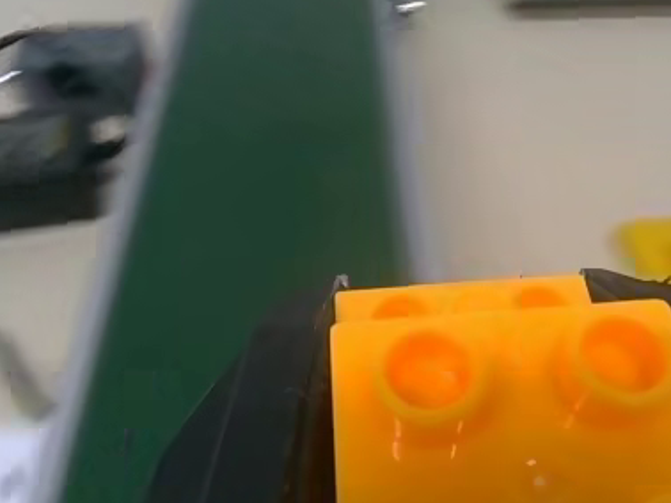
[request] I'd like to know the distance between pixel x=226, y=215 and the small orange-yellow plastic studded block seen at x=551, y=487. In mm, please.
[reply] 173 millimeters.
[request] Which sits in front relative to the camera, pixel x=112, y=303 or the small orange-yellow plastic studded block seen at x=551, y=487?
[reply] The small orange-yellow plastic studded block seen at x=551, y=487.
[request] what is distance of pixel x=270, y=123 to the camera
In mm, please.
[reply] 257 millimeters.
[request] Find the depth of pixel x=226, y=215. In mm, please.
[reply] 223 millimeters.
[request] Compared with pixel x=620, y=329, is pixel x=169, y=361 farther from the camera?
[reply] Yes.
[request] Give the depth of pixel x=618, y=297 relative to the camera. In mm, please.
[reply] 82 millimeters.
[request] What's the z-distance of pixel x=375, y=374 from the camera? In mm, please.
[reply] 69 millimeters.
